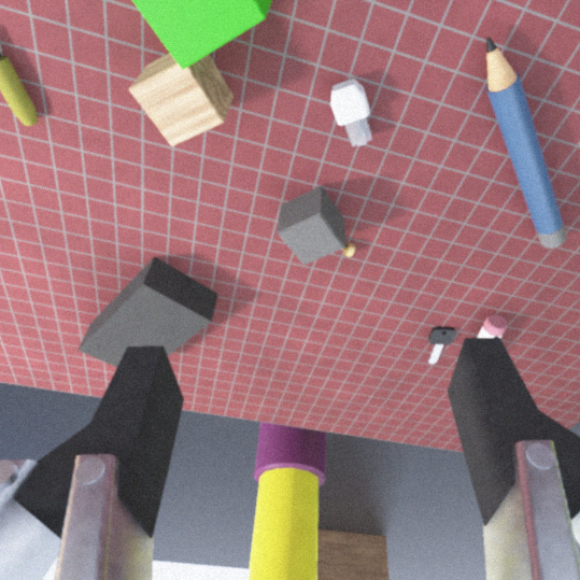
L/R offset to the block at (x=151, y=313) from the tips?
0.119 meters to the left
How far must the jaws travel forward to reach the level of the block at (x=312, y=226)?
0.154 meters
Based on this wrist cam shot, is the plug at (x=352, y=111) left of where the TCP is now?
no
